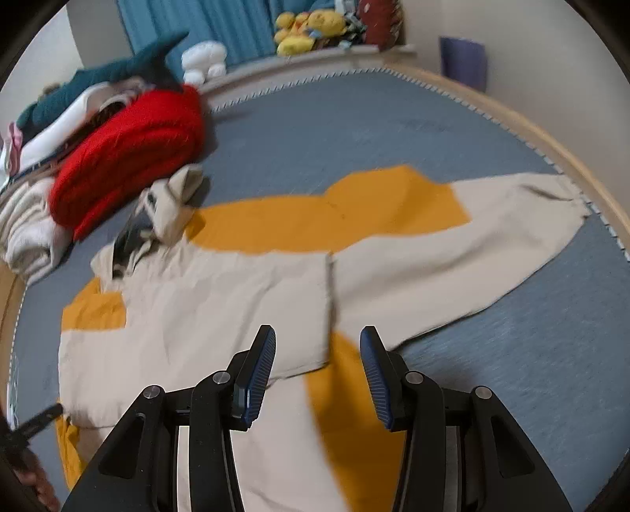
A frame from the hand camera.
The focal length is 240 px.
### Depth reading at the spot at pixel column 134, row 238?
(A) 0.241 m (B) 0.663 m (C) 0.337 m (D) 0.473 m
C

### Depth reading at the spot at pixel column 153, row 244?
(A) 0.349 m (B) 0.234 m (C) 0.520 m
A

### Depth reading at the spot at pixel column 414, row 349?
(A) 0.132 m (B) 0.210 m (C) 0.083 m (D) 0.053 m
B

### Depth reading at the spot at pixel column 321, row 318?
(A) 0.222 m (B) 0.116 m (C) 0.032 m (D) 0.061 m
A

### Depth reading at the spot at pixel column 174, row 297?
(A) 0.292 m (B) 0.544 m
A

